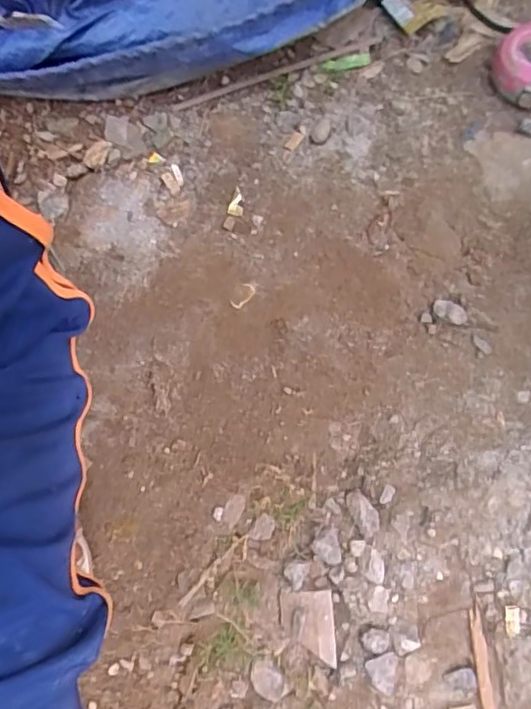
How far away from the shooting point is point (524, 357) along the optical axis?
20.53 inches

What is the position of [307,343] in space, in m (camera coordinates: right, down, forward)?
(0.039, -0.010, 0.533)

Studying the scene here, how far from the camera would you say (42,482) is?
0.967 ft

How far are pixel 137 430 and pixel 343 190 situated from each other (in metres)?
0.299

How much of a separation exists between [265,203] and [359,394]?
206mm

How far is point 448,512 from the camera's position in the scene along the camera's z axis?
47.3cm

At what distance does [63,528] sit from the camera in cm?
29.1

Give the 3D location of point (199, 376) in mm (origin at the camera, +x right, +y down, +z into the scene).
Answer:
(-59, 20, 535)

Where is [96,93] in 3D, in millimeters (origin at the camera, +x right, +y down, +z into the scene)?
(-167, -259, 600)

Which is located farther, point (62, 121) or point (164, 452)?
point (62, 121)

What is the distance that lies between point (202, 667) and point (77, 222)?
1.319 ft

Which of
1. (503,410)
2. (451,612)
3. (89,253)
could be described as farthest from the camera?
(89,253)

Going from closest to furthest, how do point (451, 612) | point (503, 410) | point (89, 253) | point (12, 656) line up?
point (12, 656) → point (451, 612) → point (503, 410) → point (89, 253)

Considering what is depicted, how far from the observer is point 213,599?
47.2cm

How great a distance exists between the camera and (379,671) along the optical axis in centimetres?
44.6

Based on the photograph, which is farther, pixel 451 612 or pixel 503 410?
pixel 503 410

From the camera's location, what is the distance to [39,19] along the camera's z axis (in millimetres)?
557

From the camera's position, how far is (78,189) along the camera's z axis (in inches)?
22.72

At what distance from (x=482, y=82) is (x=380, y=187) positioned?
17.8cm

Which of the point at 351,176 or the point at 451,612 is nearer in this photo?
the point at 451,612

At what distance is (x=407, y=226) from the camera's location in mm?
554

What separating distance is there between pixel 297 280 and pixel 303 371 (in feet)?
0.283

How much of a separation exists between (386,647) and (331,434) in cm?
17.4
